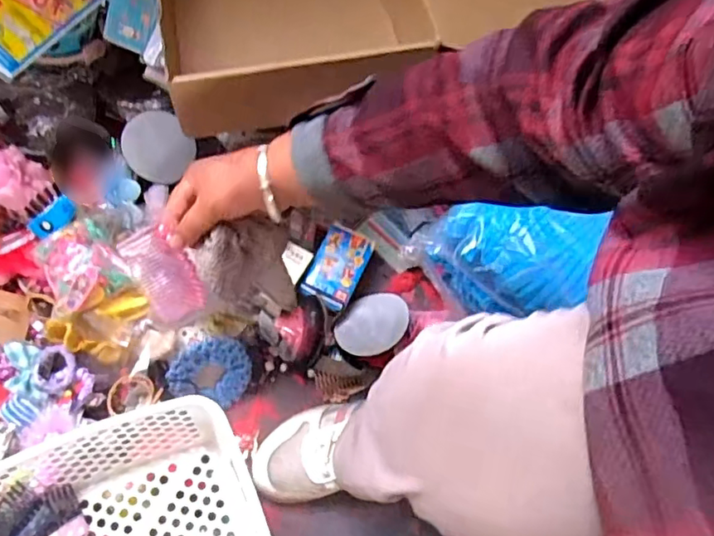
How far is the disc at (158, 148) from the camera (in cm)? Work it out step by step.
Edge pixels: (120, 147), (196, 147)
True size: about 9.6 cm
Apparent size = 196 - 120 = 76 px
Focal length: about 570 px
Depth = focal length * true size / apparent size = 570 * 9.6 / 76 = 72.0 cm
